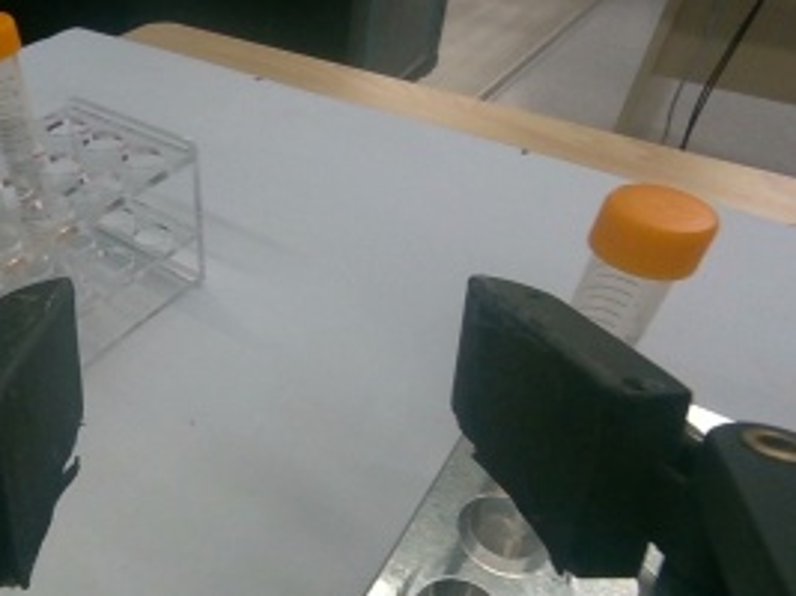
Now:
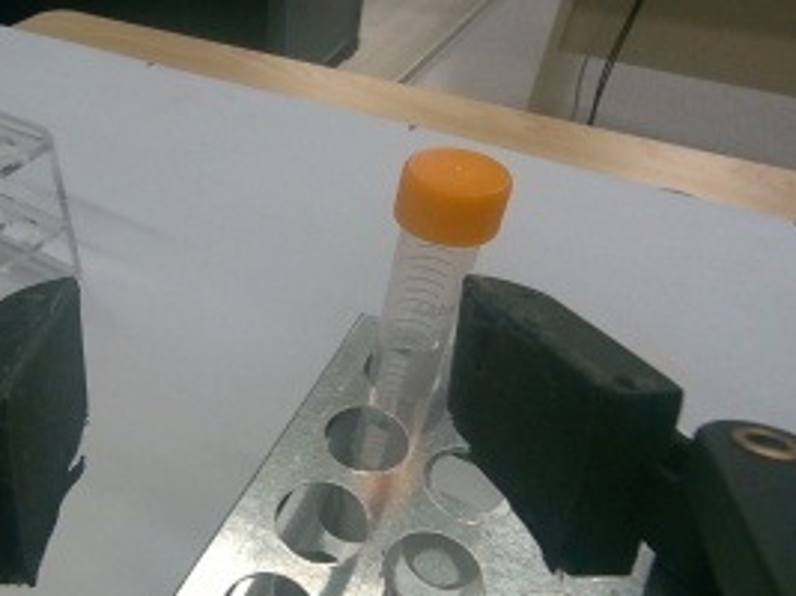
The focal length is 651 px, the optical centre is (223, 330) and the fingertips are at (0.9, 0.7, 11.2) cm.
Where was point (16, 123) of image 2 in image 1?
[163, 135]
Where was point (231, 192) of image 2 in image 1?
[345, 208]
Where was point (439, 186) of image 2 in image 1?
[647, 222]
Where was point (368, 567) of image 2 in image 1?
[552, 583]
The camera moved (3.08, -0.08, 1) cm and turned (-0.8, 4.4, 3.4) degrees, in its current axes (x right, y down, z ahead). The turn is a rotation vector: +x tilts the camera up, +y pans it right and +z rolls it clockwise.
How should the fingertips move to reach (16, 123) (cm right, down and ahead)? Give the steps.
In image 1: (163, 135)
Lens distortion: small
Corrected for the turn = (163, 135) rotated by (0.8, -4.4, -3.4) degrees = (100, 128)
Shift in x = 100 − 16 = 84 px
Pixels from centre = 100 − 223 = -123 px
Depth = (focal length × move right − pixels from centre × move ahead) / shift = (651 × 3.08 − (-123) × 1) / 84 = (2005.08 − (-123)) / 84 = 2128.08 / 84 = 25.3 cm
Right of the camera = (x − centre x) × depth / focal length = (16 − 223) × 25.3 / 651 = -8.0 cm
Down from the camera = (y − centre y) × depth / focal length = (123 − 330) × 25.3 / 651 = -8.0 cm
From the fingertips = (right, down, depth) − fingertips = (-8.0, -8.0, 25.3) − (0.9, 0.7, 11.2) = (-8.9, -8.7, 14.1) cm
If I closed now, would that point be between the fingertips? no
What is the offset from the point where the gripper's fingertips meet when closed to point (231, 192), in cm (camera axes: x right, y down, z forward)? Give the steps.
In image 1: (345, 208)
Lens distortion: small
Corrected for the turn = (345, 208) rotated by (0.8, -4.4, -3.4) degrees = (287, 194)
Shift in x = 287 − 231 = 56 px
Pixels from centre = 287 − 223 = 64 px
Depth = (focal length × move right − pixels from centre × move ahead) / shift = (651 × 3.08 − 64 × 1) / 56 = (2005.08 − 64) / 56 = 1941.08 / 56 = 34.7 cm
Right of the camera = (x − centre x) × depth / focal length = (231 − 223) × 34.7 / 651 = 0.4 cm
Down from the camera = (y − centre y) × depth / focal length = (192 − 330) × 34.7 / 651 = -7.4 cm
From the fingertips = (right, down, depth) − fingertips = (0.4, -7.4, 34.7) − (0.9, 0.7, 11.2) = (-0.5, -8.1, 23.5) cm
If I closed now, would that point be between the fingertips? no
